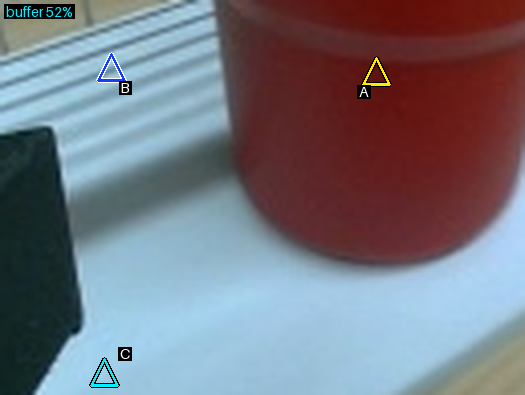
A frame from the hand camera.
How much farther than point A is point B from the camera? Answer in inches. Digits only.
4.2
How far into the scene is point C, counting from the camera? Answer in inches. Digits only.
7.7
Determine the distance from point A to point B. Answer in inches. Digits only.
4.9
